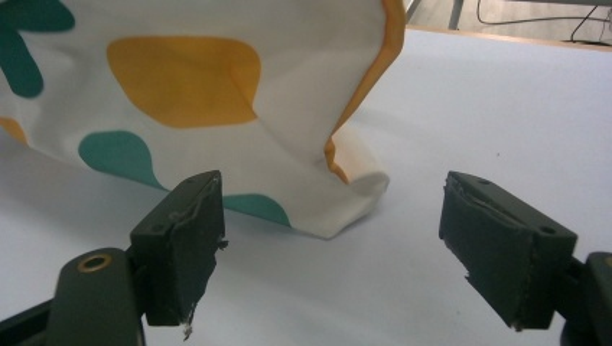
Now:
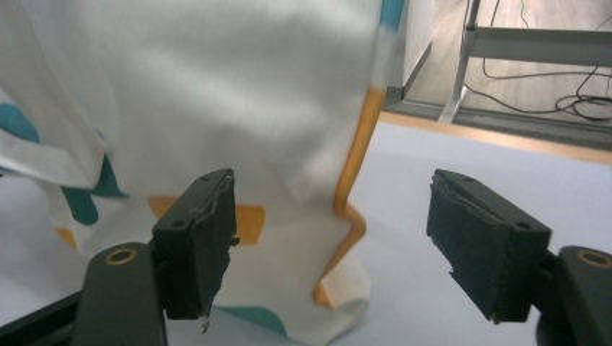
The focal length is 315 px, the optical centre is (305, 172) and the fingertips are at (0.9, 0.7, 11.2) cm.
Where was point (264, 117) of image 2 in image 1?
out of view
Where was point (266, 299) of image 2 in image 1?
[263, 183]
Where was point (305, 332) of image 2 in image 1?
[312, 219]
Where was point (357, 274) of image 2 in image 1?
[371, 153]
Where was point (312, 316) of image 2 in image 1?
[321, 198]
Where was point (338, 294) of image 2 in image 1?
[353, 166]
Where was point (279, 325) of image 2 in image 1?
[280, 214]
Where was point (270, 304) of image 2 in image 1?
[268, 191]
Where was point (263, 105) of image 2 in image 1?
out of view
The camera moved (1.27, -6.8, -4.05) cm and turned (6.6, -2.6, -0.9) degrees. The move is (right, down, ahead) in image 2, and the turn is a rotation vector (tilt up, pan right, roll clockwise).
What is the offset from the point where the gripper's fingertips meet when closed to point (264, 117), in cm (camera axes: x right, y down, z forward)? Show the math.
Match in image 1: out of view, so can't triangulate
Depth by eye ~ 13.4 cm
Right of the camera = (x - centre x) * depth / focal length = (264 - 305) * 13.4 / 315 = -1.7 cm
Down from the camera = (y - centre y) * depth / focal length = (117 - 172) * 13.4 / 315 = -2.3 cm
From the fingertips = (right, down, depth) - fingertips = (-1.7, -2.3, 13.4) - (0.9, 0.7, 11.2) = (-2.6, -3.0, 2.2) cm
Would closing now pinch that exact spot? no
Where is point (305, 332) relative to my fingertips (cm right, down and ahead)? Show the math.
Match in image 1: (312, 219)
Lens distortion: small
With the camera's turn undone = (312, 219) rotated by (-6.6, 2.6, 0.9) degrees = (326, 257)
Shift in y = 257 - 332 = -75 px
Pixels from centre = 257 - 172 = 85 px
Depth = (focal length * move down - pixels from centre * move ahead) / shift = (315 * (-6.8) - 85 * (-4.05)) / (-75) = (-2142 - (-344.25)) / (-75) = -1797.75 / (-75) = 24.0 cm
Right of the camera = (x - centre x) * depth / focal length = (305 - 305) * 24.0 / 315 = 0.0 cm
Down from the camera = (y - centre y) * depth / focal length = (332 - 172) * 24.0 / 315 = 12.2 cm
From the fingertips = (right, down, depth) - fingertips = (0.0, 12.2, 24.0) - (0.9, 0.7, 11.2) = (-0.9, 11.5, 12.8) cm
Would closing now pinch that exact spot? no
